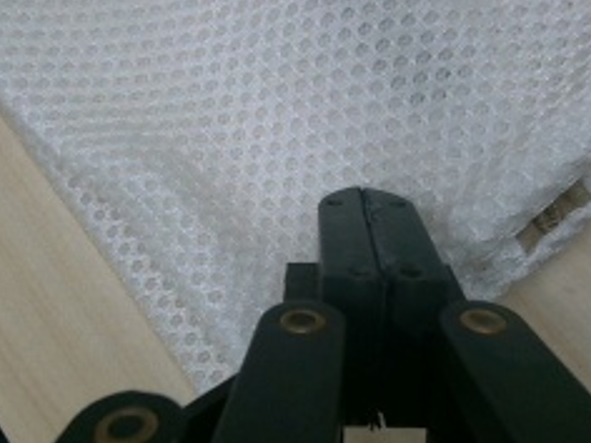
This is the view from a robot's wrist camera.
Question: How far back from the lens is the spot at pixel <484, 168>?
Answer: 107 millimeters

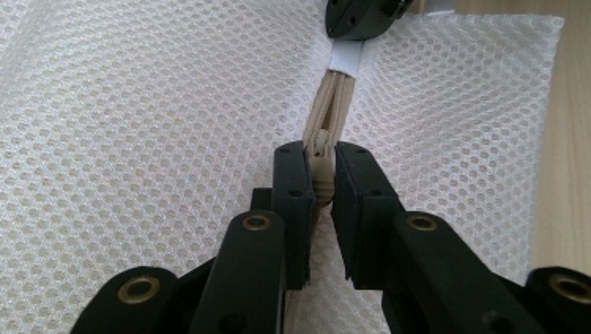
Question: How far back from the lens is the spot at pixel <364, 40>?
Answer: 142 millimeters

